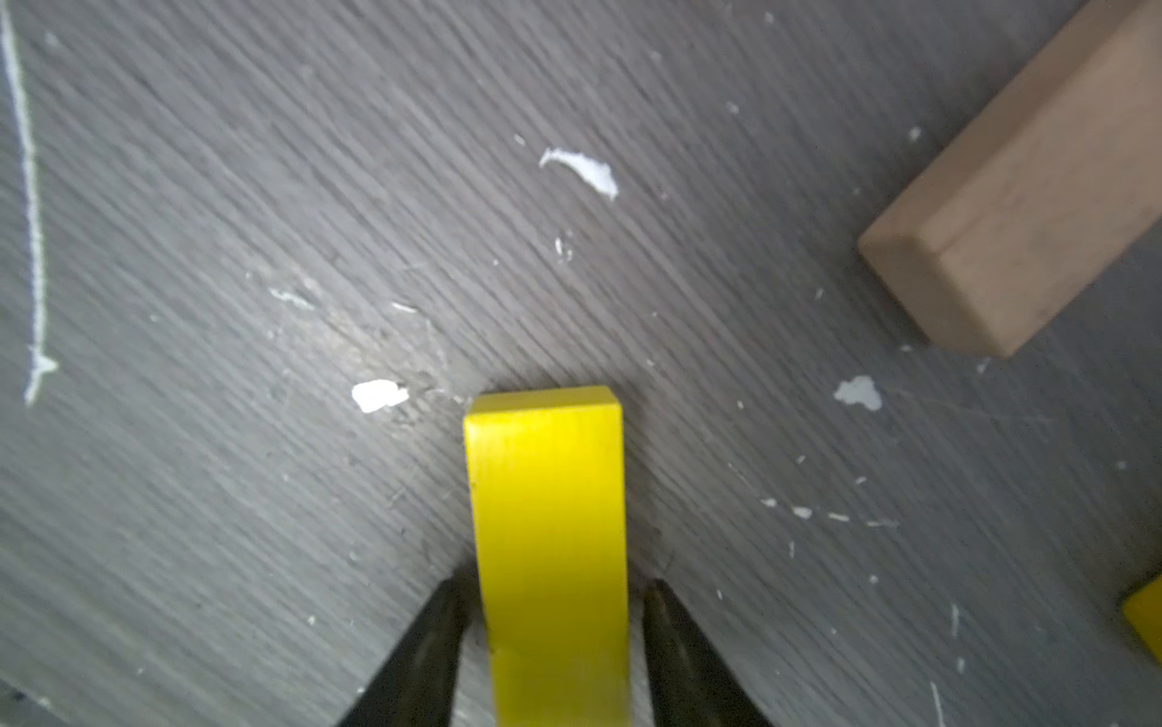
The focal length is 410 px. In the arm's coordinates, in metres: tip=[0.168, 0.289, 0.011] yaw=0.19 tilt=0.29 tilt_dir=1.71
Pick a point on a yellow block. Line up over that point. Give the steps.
Yellow block: pixel (547, 497)
Where the gripper would land: (565, 598)
Gap right in the picture ≈ -0.004 m
Gap up in the picture ≈ 0.030 m
Picture right, in the arm's axes = (cos(yaw), sin(yaw)) = (cos(0.19), sin(0.19)) = (0.982, 0.189)
Picture up, in the arm's axes = (-sin(yaw), cos(yaw)) = (-0.189, 0.982)
Move = gap right * picture right + gap up * picture up = -0.004 * (0.982, 0.189) + 0.030 * (-0.189, 0.982) = (-0.010, 0.029) m
Goal = tip + move = (0.168, 0.289) + (-0.010, 0.029) = (0.158, 0.318) m
Distance to move = sqrt((-0.010)^2 + 0.029^2) = 0.031 m
Lined up to begin with (within 0.02 m)? 0.031 >= 0.02, so no
